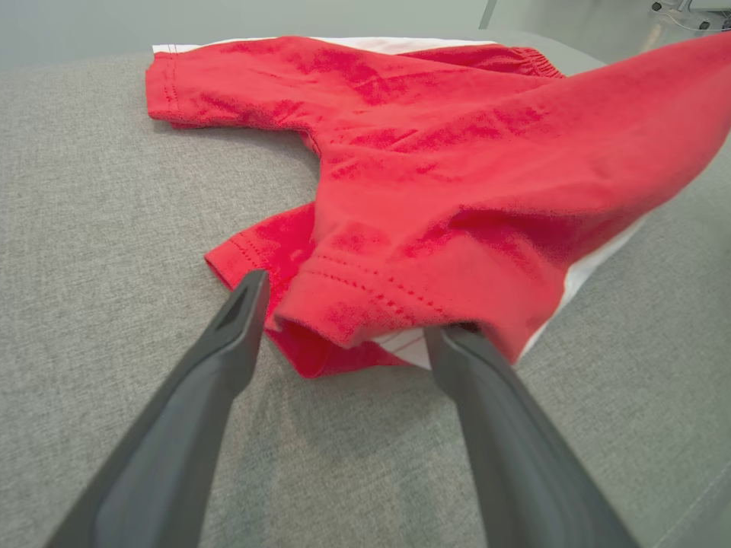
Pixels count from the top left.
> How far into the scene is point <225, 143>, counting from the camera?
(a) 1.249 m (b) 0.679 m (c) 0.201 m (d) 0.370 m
(c)
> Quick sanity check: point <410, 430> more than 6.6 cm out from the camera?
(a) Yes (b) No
(a)
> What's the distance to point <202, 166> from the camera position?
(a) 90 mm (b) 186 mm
(b)
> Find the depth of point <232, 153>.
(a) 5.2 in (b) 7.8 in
(b)
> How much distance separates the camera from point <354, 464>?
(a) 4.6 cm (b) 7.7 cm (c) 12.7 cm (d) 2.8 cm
(c)
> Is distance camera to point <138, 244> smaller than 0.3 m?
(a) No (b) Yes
(b)
